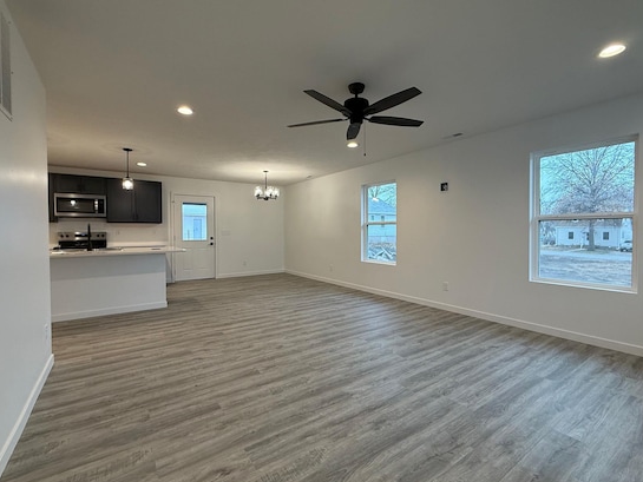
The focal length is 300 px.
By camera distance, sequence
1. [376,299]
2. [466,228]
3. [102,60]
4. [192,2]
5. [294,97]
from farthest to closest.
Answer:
[376,299] > [466,228] > [294,97] > [102,60] > [192,2]

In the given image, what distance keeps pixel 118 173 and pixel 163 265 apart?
3369mm

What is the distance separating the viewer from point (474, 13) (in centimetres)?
188

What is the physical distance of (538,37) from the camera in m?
2.10

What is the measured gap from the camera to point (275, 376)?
2.70 m

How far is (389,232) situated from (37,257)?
5.01 m

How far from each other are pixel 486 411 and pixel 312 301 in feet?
11.8

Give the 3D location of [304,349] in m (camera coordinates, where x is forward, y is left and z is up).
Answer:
(3.29, 0.18, -1.18)

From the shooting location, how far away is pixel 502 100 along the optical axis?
10.3 ft

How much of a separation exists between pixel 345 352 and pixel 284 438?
4.53 ft

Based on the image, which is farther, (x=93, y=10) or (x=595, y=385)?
(x=595, y=385)

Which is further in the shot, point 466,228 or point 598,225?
point 466,228

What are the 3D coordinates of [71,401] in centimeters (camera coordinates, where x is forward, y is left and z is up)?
(235, 192, -123)

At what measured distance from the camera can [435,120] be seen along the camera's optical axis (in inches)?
146

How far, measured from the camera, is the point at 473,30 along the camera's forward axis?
6.68ft

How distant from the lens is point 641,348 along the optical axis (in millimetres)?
3036

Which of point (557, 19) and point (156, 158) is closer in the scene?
point (557, 19)

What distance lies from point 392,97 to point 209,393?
2807 millimetres

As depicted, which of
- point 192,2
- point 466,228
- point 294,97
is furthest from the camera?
point 466,228

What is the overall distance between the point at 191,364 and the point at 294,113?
114 inches

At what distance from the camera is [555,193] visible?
12.1 ft

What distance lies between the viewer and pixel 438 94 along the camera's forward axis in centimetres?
301

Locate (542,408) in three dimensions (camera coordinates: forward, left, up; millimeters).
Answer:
(2203, -1624, -1230)
